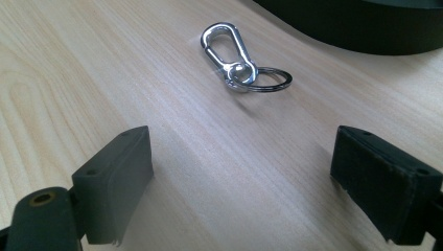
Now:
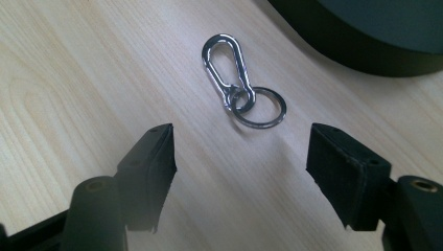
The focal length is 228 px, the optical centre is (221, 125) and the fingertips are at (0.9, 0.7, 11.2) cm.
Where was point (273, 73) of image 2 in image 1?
[273, 57]
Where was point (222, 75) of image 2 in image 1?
[221, 58]
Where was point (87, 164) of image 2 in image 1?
[71, 155]
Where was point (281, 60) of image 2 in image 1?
[279, 45]
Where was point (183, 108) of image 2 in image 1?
[181, 89]
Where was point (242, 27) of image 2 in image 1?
[239, 24]
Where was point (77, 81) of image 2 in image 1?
[71, 70]
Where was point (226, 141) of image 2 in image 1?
[229, 118]
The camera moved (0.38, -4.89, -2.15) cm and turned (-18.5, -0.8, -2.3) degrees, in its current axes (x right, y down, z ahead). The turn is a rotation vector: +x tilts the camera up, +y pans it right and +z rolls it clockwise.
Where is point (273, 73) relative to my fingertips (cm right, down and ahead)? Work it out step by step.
Match in image 1: (273, 57)
Lens distortion: small
Corrected for the turn = (273, 57) rotated by (18.5, 0.8, 2.3) degrees = (290, -33)
Disparity in y = -33 - 73 = -106 px
Pixels from centre = -33 - 125 = -158 px
Depth = (focal length × move down - pixels from centre × move ahead) / disparity = (228 × (-4.89) - (-158) × (-2.15)) / (-106) = (-1114.92 - 339.7) / (-106) = -1454.62 / (-106) = 13.7 cm
Right of the camera = (x - centre x) × depth / focal length = (273 - 221) × 13.7 / 228 = 3.1 cm
Down from the camera = (y - centre y) × depth / focal length = (73 - 125) × 13.7 / 228 = -3.1 cm
From the fingertips = (right, down, depth) - fingertips = (3.1, -3.1, 13.7) - (0.9, 0.7, 11.2) = (2.2, -3.8, 2.5) cm
If I closed now, would that point be between the fingertips? no
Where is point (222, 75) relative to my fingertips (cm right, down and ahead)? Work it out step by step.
Match in image 1: (221, 58)
Lens distortion: small
Corrected for the turn = (221, 58) rotated by (18.5, 0.8, 2.3) degrees = (229, -34)
Disparity in y = -34 - 75 = -109 px
Pixels from centre = -34 - 125 = -159 px
Depth = (focal length × move down - pixels from centre × move ahead) / disparity = (228 × (-4.89) - (-159) × (-2.15)) / (-109) = (-1114.92 - 341.85) / (-109) = -1456.77 / (-109) = 13.4 cm
Right of the camera = (x - centre x) × depth / focal length = (222 - 221) × 13.4 / 228 = 0.1 cm
Down from the camera = (y - centre y) × depth / focal length = (75 - 125) × 13.4 / 228 = -2.9 cm
From the fingertips = (right, down, depth) - fingertips = (0.1, -2.9, 13.4) - (0.9, 0.7, 11.2) = (-0.8, -3.6, 2.2) cm
If I closed now, would that point be between the fingertips? no
